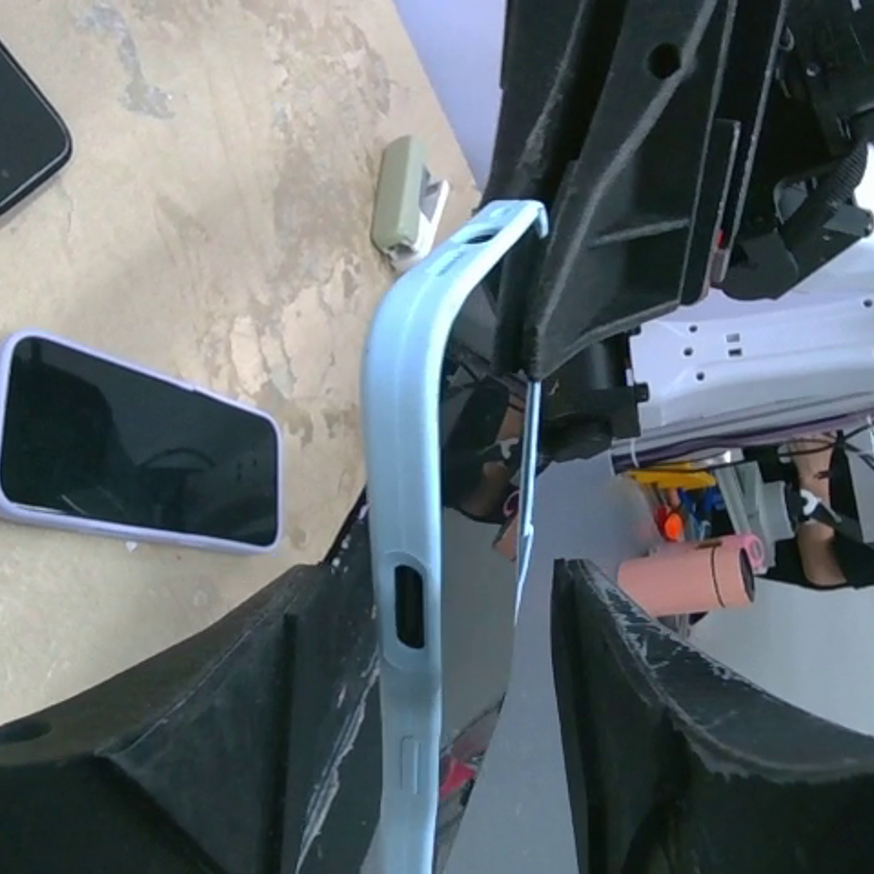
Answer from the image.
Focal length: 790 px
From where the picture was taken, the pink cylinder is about 82.1 centimetres away.
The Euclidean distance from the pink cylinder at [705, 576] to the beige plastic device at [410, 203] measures 49.4 centimetres.
